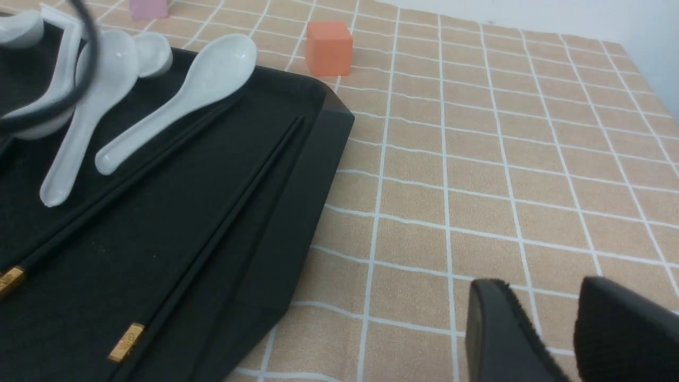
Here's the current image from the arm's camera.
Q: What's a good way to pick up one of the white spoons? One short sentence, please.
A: Grip it gently by the middle of its handle and lift it straight up.
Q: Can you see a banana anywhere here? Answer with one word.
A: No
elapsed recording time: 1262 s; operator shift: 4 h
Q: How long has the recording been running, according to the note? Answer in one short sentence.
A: The recording has been running for 1262 seconds.
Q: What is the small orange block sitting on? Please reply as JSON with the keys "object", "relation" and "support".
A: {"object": "orange block", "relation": "on", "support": "tan surface with white grid lines"}
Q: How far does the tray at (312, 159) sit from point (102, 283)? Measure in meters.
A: 0.158 metres
